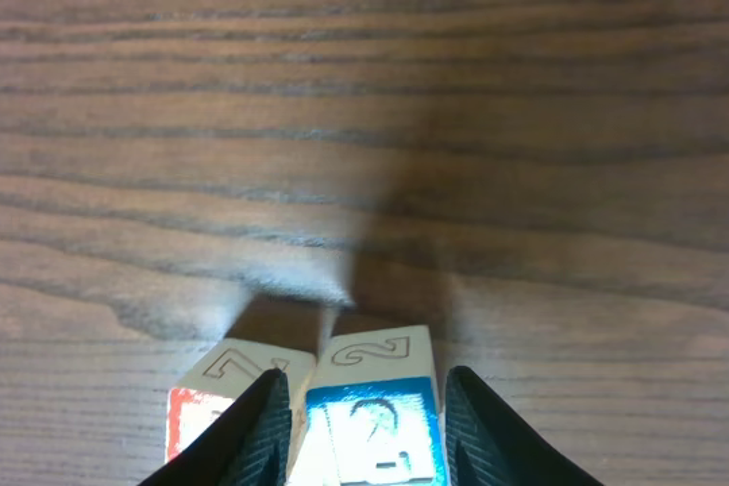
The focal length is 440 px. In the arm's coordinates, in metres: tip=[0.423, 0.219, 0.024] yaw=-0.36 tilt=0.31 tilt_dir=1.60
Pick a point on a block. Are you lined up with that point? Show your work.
Block: pixel (373, 444)
Where the gripper would land: (363, 392)
Error right in the picture ≈ 0.002 m
Error up in the picture ≈ -0.012 m
Picture right, in the arm's axes = (cos(yaw), sin(yaw)) = (cos(-0.36), sin(-0.36)) = (0.936, -0.352)
Picture up, in the arm's axes = (-sin(yaw), cos(yaw)) = (0.352, 0.936)
Move = error right × picture right + error up × picture up = 0.002 × (0.936, -0.352) + (-0.012) × (0.352, 0.936) = (-0.002, -0.012) m
New position = tip + move = (0.423, 0.219) + (-0.002, -0.012) = (0.421, 0.207) m
Distance to move = √((-0.002)² + (-0.012)²) = 0.012 m
Lined up (within 0.02 m)? 0.012 < 0.02, so yes
